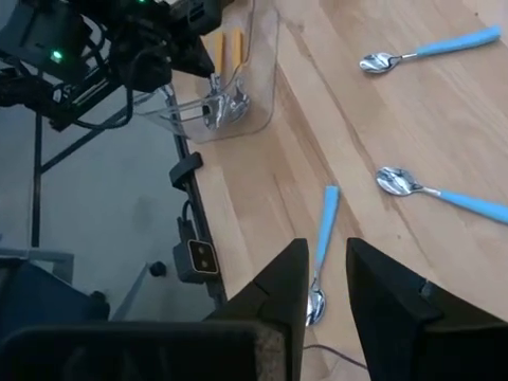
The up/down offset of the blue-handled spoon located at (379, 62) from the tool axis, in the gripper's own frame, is 6 cm up.
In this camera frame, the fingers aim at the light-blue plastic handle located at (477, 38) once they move up.
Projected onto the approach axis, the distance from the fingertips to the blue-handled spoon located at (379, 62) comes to 35 cm.
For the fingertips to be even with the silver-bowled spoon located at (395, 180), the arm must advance 25 cm.
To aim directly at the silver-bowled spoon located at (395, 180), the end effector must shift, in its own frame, down.
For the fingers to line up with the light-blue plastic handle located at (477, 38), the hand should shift 20 cm right.
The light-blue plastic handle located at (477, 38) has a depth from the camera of 38 cm.
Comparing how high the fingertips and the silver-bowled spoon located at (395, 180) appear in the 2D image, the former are lower.
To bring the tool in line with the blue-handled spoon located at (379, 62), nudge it right.
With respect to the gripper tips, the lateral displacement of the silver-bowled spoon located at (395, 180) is 10 cm right.
